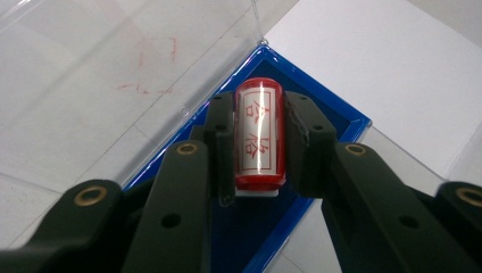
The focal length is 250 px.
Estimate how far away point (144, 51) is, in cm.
17.3
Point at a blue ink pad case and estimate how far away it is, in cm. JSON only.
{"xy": [335, 112], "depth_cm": 14.9}
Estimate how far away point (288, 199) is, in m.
0.134
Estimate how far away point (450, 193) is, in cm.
6.3
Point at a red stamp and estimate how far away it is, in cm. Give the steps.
Pixel: (259, 137)
Edge pixels: (259, 77), (259, 191)
Apparent span = 191 - 77 = 114 px
Actual span: about 5.0 cm
Depth = focal length * actual span / apparent span = 250 * 5.0 / 114 = 11.0 cm
